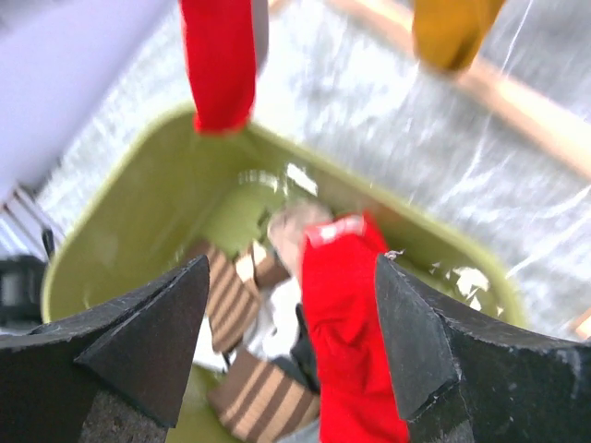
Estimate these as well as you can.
* **the spot at pixel (373, 223) / the red sock at (220, 65) distance (m):** 0.191
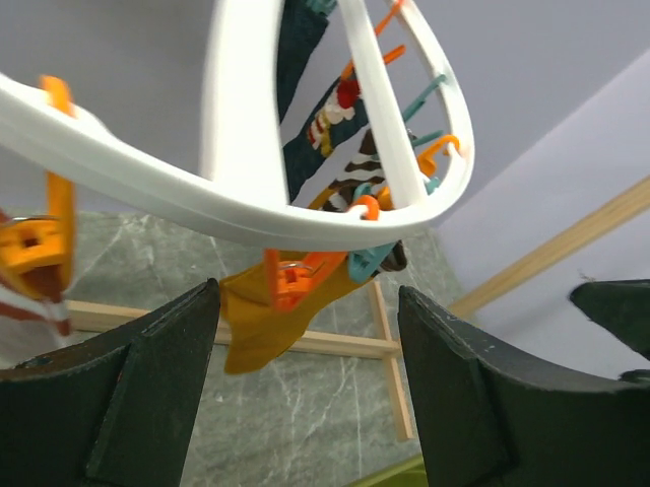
* **the dark navy sock at (290, 69) / the spot at pixel (351, 300) distance (m):** 0.455
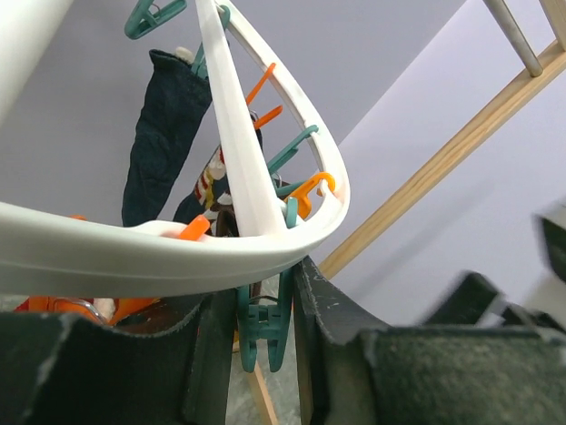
* **the spot at pixel (487, 335) / the teal clip at (263, 331) distance (m):** 0.108
